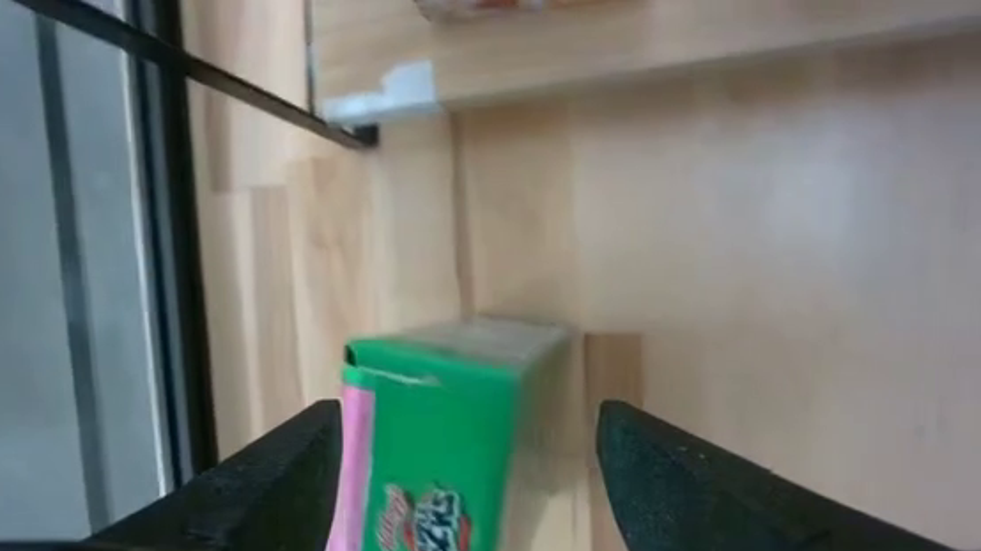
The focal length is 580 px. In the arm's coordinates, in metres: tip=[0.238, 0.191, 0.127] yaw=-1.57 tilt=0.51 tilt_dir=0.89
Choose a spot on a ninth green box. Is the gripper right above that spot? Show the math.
Ninth green box: at (441, 477)
Spot straight below the gripper: (488, 414)
Error right in the picture: about -0.010 m
Error up in the picture: about -0.014 m
Picture right, in the arm's axes = (cos(yaw), sin(yaw)) = (cos(-1.57), sin(-1.57)) = (0.001, -1.000)
Picture up, in the arm's axes = (-sin(yaw), cos(yaw)) = (1.000, 0.001)
Move = error right * picture right + error up * picture up = -0.010 * (0.001, -1.000) + (-0.014) * (1.000, 0.001) = (-0.014, 0.010) m
New position = tip + move = (0.238, 0.191) + (-0.014, 0.010) = (0.224, 0.201) m
Length of the move = sqrt((-0.014)^2 + 0.010^2) = 0.017 m
Lined up (within 0.02 m)? 0.017 < 0.02, so yes
